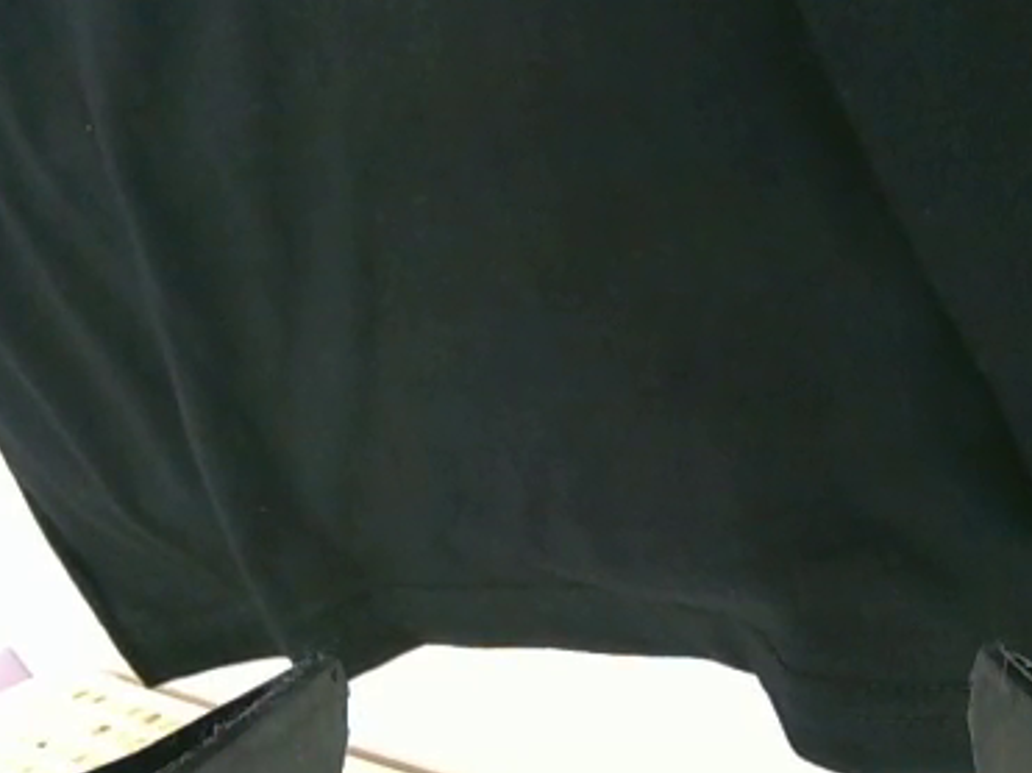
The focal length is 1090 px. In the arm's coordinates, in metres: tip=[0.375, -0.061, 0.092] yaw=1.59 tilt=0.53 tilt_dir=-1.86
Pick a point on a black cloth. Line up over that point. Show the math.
Black cloth: pixel (827, 279)
Where the gripper would land: (848, 414)
Gap right in the image ≈ -0.008 m
Gap up in the image ≈ 0.023 m
Image right, in the arm's axes = (cos(yaw), sin(yaw)) = (cos(1.59), sin(1.59)) = (-0.019, 1.000)
Image up, in the arm's axes = (-sin(yaw), cos(yaw)) = (-1.000, -0.019)
Move = gap right × image right + gap up × image up = -0.008 × (-0.019, 1.000) + 0.023 × (-1.000, -0.019) = (-0.023, -0.008) m
Target = tip + move = (0.375, -0.061) + (-0.023, -0.008) = (0.352, -0.069) m
Distance to move = √((-0.023)² + (-0.008)²) = 0.024 m
Lined up before moving (within 0.02 m)? 0.024 ≥ 0.02, so no
